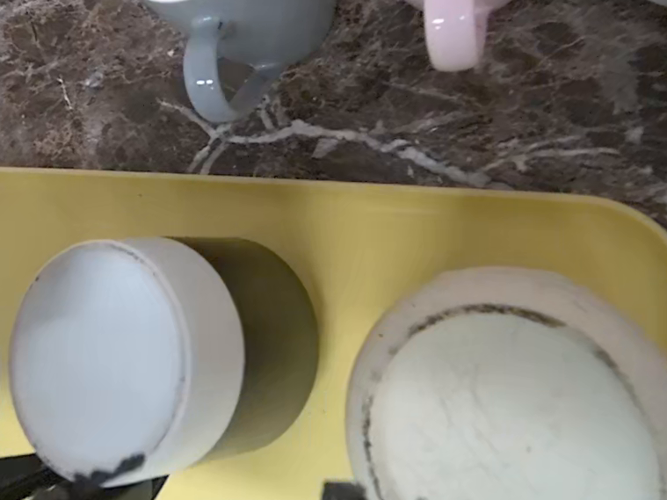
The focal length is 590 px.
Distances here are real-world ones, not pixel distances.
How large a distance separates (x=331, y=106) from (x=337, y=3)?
5.1 centimetres

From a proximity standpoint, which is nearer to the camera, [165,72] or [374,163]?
[374,163]

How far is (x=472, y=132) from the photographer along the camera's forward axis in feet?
0.891

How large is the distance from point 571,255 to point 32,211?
0.281 meters

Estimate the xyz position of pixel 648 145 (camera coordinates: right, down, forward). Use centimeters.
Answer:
(11.4, -3.9, 25.4)

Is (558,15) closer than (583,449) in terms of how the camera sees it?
No

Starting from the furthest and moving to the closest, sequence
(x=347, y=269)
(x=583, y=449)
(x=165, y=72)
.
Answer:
1. (x=165, y=72)
2. (x=347, y=269)
3. (x=583, y=449)

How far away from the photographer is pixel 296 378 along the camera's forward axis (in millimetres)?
250

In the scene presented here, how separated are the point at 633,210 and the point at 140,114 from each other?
235mm

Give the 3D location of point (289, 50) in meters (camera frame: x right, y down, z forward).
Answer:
(-0.021, -0.087, 0.268)

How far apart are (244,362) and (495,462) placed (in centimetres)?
7.6

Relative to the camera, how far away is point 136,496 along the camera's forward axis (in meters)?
0.213

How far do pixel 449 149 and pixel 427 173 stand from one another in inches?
0.52

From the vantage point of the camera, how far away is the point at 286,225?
0.934ft

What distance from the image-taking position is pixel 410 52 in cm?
28.2

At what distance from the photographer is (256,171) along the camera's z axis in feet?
0.976

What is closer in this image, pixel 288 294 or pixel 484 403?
pixel 484 403

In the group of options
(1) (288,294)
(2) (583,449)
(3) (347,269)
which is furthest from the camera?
(3) (347,269)

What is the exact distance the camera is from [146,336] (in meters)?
0.169

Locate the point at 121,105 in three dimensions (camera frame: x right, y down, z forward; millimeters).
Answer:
(-125, -80, 325)

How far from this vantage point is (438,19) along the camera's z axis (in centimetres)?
18.9

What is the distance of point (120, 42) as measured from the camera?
0.330m

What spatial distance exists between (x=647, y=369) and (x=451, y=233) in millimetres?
113
